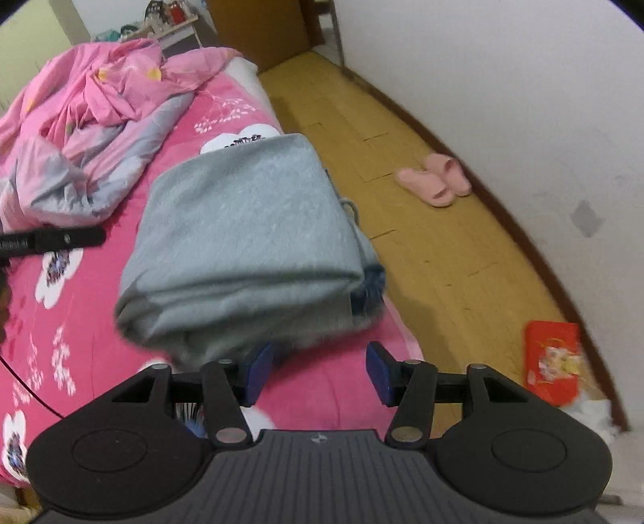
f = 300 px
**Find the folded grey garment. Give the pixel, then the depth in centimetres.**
(246, 242), 26.5 centimeters

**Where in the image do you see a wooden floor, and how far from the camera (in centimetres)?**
(403, 225), 104.4 centimeters

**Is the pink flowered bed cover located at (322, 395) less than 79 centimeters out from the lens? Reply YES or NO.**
YES

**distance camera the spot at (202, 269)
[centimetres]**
24.3

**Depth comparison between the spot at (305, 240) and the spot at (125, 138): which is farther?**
spot at (125, 138)

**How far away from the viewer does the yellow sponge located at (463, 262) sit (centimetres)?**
Yellow sponge not found

